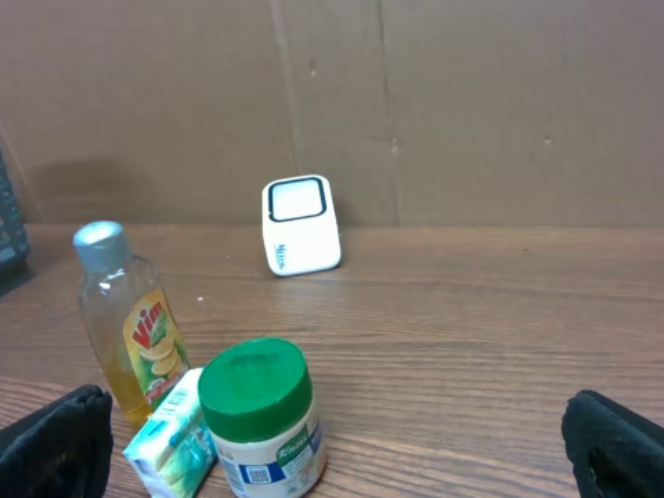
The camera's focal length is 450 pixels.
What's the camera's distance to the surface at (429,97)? ~22 in
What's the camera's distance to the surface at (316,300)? ~20 in
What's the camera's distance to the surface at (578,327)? ~15 in
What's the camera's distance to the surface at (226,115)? ~27 in
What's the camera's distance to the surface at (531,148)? ~21 in
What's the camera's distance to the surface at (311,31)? ~23 in
